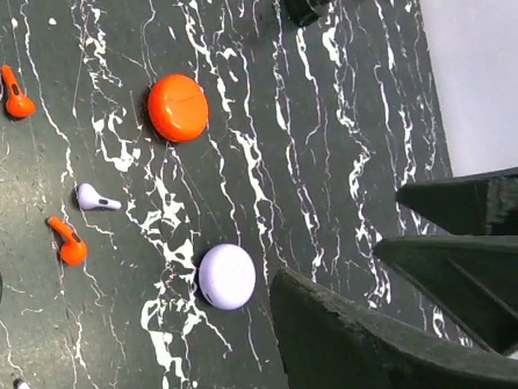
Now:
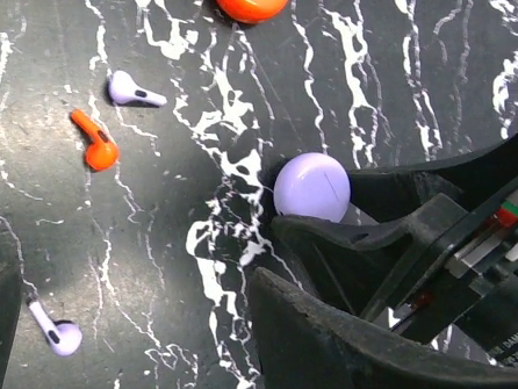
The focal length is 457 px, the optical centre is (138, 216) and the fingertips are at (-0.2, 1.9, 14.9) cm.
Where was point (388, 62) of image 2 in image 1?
[277, 165]
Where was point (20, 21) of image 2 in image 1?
[5, 146]
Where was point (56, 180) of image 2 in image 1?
[36, 275]
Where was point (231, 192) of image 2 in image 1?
[172, 274]
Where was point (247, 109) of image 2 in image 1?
[180, 207]
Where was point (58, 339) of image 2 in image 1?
out of view
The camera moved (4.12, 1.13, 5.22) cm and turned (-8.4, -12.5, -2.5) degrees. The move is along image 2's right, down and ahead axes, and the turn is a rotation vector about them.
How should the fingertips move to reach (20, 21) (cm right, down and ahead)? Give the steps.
Match in image 1: (5, 146)
Lens distortion: small
Corrected for the turn = (5, 146) rotated by (8.4, 12.5, 2.5) degrees = (110, 76)
Shift in x = 110 − 20 = 90 px
Pixels from centre = 110 − 138 = -28 px
Depth = (focal length × move right − pixels from centre × move ahead) / shift = (457 × 4.12 − (-28) × 5.22) / 90 = (1882.84 − (-146.16)) / 90 = 2029 / 90 = 22.5 cm
Right of the camera = (x − centre x) × depth / focal length = (20 − 138) × 22.5 / 457 = -5.8 cm
Down from the camera = (y − centre y) × depth / focal length = (21 − 216) × 22.5 / 457 = -9.6 cm
Offset = (right, down, depth) − fingertips = (-5.8, -9.6, 22.5) − (-0.2, 1.9, 14.9) = (-5.6, -11.5, 7.6) cm
Would the fingertips close on that exact spot? no
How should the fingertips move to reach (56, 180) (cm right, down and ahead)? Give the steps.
Match in image 1: (36, 275)
Lens distortion: small
Corrected for the turn = (36, 275) rotated by (8.4, 12.5, 2.5) degrees = (137, 205)
Shift in x = 137 − 56 = 81 px
Pixels from centre = 137 − 138 = -1 px
Depth = (focal length × move right − pixels from centre × move ahead) / shift = (457 × 4.12 − (-1) × 5.22) / 81 = (1882.84 − (-5.22)) / 81 = 1888.06 / 81 = 23.3 cm
Right of the camera = (x − centre x) × depth / focal length = (56 − 138) × 23.3 / 457 = -4.2 cm
Down from the camera = (y − centre y) × depth / focal length = (180 − 216) × 23.3 / 457 = -1.8 cm
Offset = (right, down, depth) − fingertips = (-4.2, -1.8, 23.3) − (-0.2, 1.9, 14.9) = (-4.0, -3.7, 8.4) cm
Would the fingertips close on that exact spot? no
